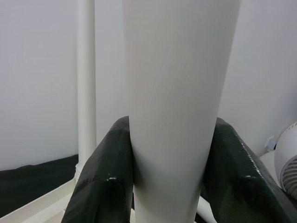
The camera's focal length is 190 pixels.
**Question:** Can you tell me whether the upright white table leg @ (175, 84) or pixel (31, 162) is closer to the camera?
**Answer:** The upright white table leg @ (175, 84) is nearer the lens.

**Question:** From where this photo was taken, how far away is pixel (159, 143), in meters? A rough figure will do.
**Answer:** It's about 0.06 m away.

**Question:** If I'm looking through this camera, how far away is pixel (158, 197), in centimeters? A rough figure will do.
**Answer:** Its depth is about 7 cm.

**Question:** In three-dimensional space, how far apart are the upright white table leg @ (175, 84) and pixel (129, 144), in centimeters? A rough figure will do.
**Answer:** My estimate is 3 cm.

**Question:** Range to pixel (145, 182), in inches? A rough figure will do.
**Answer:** The camera is 3 in from pixel (145, 182).

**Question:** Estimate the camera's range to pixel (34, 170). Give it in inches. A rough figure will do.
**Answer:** 17 in or so.

